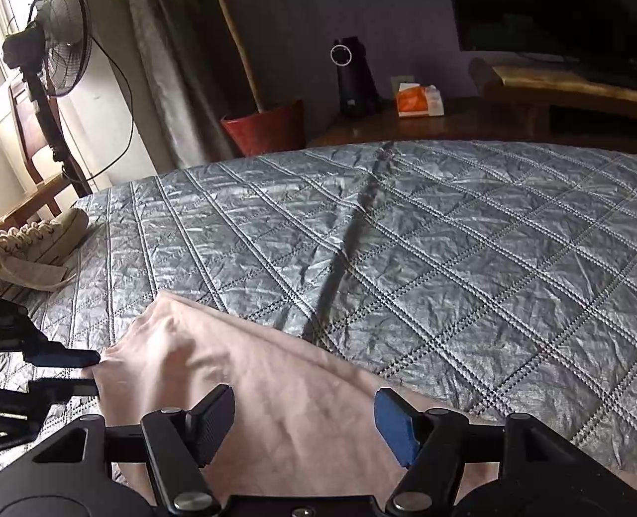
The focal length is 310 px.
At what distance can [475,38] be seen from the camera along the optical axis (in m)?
0.682

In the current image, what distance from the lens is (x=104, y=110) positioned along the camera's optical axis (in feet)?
2.782

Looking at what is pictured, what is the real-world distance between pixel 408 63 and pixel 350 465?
116.9cm

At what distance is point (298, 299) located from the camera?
20.5 centimetres

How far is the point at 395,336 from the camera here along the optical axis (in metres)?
0.167

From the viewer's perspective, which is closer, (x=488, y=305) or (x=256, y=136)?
(x=488, y=305)

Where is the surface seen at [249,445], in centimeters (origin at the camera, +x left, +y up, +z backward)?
(3.2, -8.7, -13.4)

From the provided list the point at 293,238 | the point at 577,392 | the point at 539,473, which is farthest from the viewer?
the point at 293,238

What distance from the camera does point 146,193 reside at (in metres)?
0.469

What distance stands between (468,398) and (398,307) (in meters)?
0.068

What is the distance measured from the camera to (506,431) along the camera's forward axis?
74mm

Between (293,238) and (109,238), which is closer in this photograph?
(293,238)

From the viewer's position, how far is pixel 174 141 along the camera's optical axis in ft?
3.213

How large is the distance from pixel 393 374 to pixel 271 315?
8.6 cm

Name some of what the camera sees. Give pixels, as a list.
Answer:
- standing fan (53, 40)

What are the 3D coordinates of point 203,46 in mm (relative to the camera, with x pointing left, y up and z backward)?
(411, 806, -994)

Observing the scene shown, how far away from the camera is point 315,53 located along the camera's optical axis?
993mm

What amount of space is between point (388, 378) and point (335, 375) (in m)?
0.026
